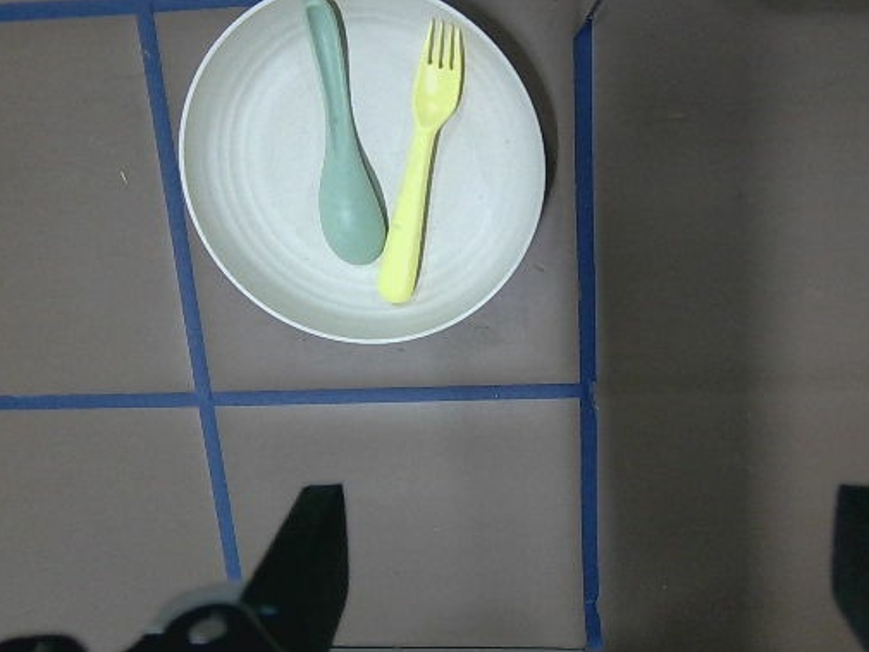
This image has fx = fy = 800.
Input: The plate — how wide is it in reality in cm? Reply in plain English.
Output: Width-wise, the plate comes in at 20.1 cm.
Input: How long would a straight line from the fork at x=415, y=188 to the plate at x=246, y=178 be in cm? Reply in plain English.
Output: A string stretched from the fork to the plate would measure 9.9 cm.
